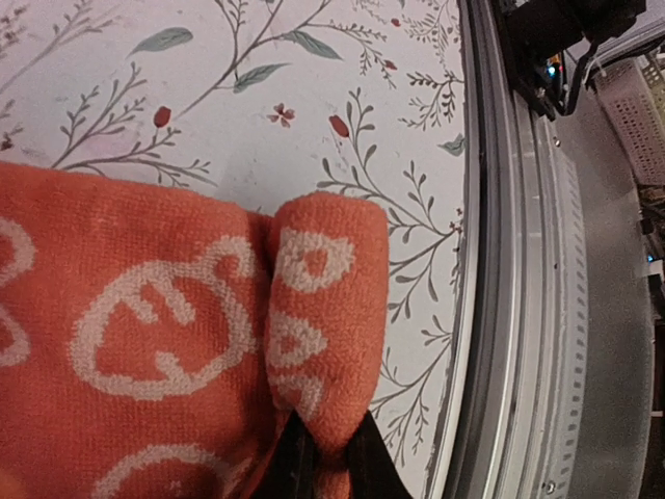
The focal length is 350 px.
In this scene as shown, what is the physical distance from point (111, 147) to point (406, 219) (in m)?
0.116

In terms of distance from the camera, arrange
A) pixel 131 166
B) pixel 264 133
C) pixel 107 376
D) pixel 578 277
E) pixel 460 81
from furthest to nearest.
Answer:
pixel 578 277
pixel 460 81
pixel 264 133
pixel 131 166
pixel 107 376

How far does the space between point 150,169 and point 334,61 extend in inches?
3.84

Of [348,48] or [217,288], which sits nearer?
[217,288]

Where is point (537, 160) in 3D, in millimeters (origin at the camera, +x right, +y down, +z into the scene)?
(163, -66, 239)

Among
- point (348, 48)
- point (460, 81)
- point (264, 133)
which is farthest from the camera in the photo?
point (460, 81)

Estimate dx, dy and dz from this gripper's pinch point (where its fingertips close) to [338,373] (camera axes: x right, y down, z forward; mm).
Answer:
(2, -22, -17)

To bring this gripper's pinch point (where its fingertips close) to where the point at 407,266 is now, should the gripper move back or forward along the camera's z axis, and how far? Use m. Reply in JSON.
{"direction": "forward", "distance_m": 0.049}

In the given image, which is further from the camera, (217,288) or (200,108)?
(200,108)

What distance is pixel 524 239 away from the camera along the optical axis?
199 millimetres

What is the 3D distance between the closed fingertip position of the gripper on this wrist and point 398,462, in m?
0.050

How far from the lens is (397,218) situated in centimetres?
14.5

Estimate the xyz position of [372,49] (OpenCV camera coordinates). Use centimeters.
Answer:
(2.3, -10.2, 16.5)

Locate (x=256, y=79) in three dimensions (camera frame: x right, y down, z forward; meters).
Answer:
(-0.028, -0.063, 0.124)

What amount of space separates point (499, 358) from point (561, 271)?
9.7 centimetres

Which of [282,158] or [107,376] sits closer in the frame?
[107,376]

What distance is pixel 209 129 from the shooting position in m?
0.111

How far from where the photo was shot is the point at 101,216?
7.4 cm

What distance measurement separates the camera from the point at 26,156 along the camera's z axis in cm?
7.7

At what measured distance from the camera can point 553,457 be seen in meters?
0.175

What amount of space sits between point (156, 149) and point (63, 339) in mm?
63

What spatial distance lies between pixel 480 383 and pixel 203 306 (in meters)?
0.157

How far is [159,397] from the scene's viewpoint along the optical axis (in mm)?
74

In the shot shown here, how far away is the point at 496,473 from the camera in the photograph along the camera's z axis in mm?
147

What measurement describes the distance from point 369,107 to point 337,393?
124 millimetres

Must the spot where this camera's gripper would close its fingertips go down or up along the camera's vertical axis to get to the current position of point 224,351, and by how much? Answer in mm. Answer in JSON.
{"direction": "up", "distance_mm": 25}

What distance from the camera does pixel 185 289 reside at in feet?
0.271
